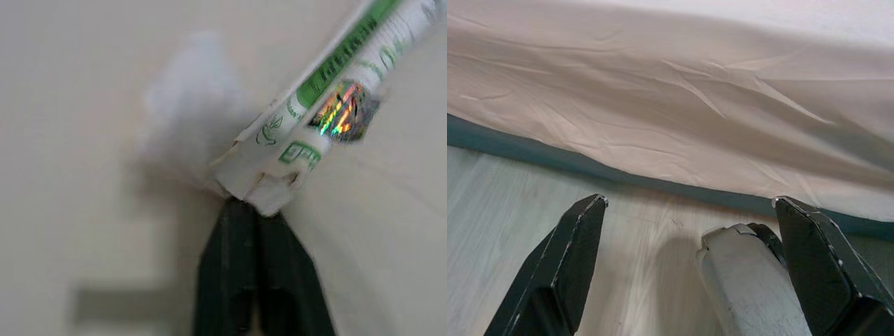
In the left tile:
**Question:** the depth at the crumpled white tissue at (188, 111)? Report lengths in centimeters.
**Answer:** 10.2 cm or so.

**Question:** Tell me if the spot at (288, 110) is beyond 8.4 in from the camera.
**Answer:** no

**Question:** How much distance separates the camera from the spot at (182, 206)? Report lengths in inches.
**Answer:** Its depth is about 3.8 in.

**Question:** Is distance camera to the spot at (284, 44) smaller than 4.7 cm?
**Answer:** no

